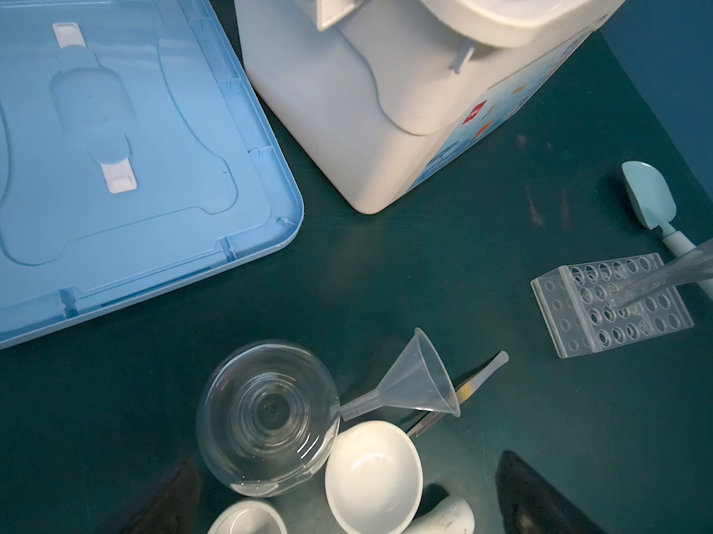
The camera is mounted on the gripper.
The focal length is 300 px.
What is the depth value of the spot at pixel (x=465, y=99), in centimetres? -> Approximately 17cm
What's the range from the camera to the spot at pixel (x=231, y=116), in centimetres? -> Approximately 27cm
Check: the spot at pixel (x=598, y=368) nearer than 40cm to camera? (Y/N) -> Y
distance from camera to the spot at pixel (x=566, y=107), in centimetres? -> Approximately 43cm
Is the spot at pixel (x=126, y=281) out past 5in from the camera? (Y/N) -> Y
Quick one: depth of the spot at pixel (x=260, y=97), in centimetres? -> Approximately 29cm
